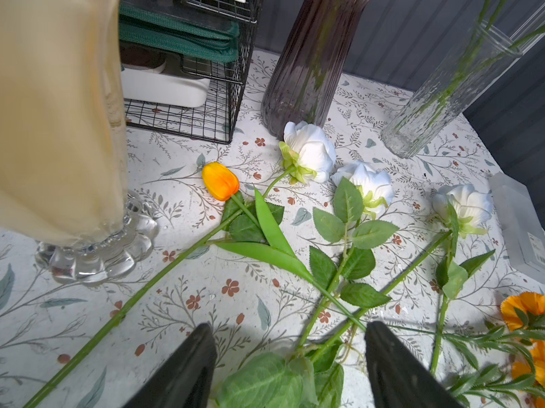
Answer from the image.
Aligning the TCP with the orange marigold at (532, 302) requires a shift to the right.
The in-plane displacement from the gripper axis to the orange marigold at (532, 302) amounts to 13.0 inches to the right and 6.4 inches down.
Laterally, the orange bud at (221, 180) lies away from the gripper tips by 2.9 inches to the left.
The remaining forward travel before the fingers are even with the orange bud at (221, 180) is 6.9 inches.
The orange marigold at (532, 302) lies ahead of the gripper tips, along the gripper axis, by 6.1 inches.
